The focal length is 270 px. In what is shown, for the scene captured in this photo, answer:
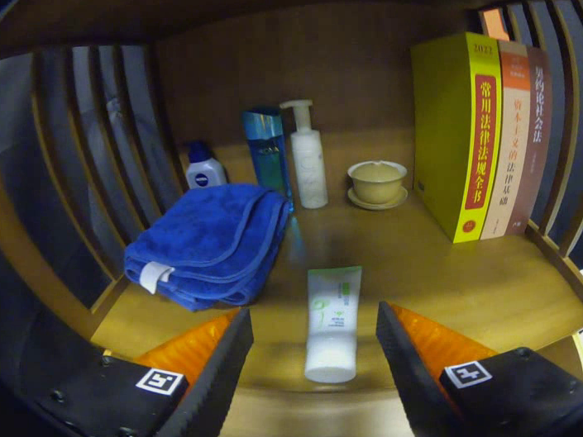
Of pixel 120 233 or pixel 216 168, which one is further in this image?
pixel 216 168

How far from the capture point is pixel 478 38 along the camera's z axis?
0.16 meters

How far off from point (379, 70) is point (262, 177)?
0.26m

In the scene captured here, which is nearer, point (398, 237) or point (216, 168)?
point (398, 237)

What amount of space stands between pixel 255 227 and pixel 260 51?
0.31 meters

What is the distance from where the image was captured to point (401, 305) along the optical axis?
234 millimetres

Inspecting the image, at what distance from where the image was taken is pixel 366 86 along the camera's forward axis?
0.35m

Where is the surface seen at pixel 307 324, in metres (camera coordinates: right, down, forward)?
(0.013, 0.115, 0.238)

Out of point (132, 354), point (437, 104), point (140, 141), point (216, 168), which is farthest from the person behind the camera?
point (216, 168)

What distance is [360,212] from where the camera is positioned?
1.293 feet

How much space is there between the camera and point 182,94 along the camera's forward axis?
0.39 m

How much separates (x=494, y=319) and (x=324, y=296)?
17.0cm

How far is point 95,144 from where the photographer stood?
26.9cm

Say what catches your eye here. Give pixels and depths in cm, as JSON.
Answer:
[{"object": "blue towel", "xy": [211, 243], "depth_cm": 27.5}, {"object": "white tube", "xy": [331, 324], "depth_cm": 19.4}, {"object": "wooden worktop", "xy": [478, 279], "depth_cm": 23.3}]

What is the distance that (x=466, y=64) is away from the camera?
0.18m

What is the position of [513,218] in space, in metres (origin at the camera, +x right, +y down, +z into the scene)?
(0.280, 0.004, 0.260)

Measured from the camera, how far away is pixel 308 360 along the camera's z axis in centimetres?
17.1

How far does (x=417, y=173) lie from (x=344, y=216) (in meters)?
0.15
